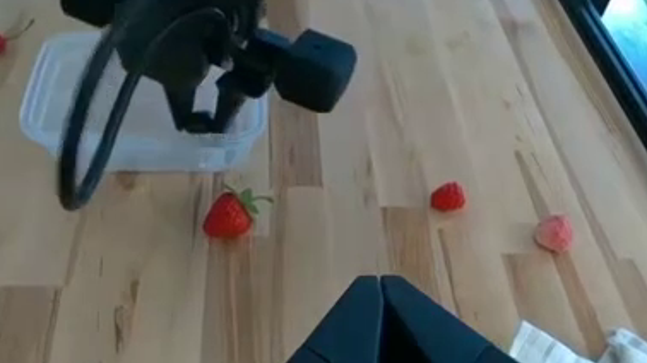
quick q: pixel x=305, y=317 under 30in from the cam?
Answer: yes
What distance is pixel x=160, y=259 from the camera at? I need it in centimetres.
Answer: about 39.2cm
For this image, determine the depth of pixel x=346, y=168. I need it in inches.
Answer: about 18.6in
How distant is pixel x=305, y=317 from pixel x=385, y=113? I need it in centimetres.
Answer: about 22.5cm
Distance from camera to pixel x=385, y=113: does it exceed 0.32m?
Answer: yes
